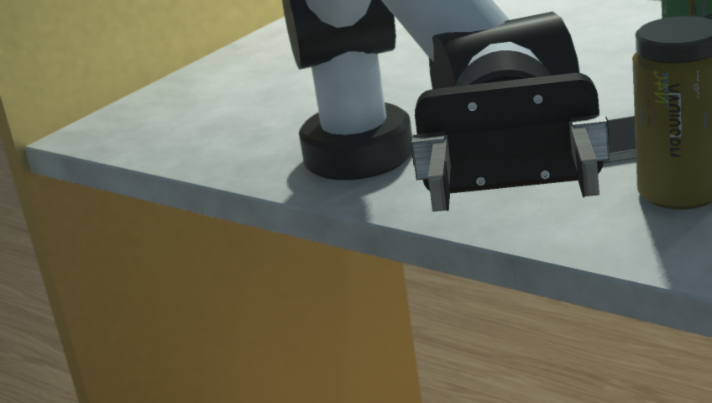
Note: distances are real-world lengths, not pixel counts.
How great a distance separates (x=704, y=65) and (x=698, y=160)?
72 mm

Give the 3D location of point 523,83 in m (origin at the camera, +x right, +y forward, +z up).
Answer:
(0.088, 0.621, 0.062)

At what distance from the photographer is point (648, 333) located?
6.921ft

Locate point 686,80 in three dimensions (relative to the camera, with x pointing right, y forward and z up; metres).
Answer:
(0.230, 0.820, 0.084)

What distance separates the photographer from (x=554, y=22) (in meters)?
0.76

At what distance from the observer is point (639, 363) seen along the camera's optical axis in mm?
2032

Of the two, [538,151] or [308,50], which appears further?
[308,50]

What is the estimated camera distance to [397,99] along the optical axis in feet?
3.77

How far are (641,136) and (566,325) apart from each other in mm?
1347

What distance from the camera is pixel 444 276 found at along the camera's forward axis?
2389 millimetres

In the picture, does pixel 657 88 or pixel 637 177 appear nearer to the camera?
pixel 657 88

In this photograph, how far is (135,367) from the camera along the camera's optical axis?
1.35m

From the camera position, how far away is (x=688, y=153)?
845mm

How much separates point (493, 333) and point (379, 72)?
1254 millimetres

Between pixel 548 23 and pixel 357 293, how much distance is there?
956 millimetres

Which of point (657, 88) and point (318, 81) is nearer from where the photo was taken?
point (657, 88)

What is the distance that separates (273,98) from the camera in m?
1.20
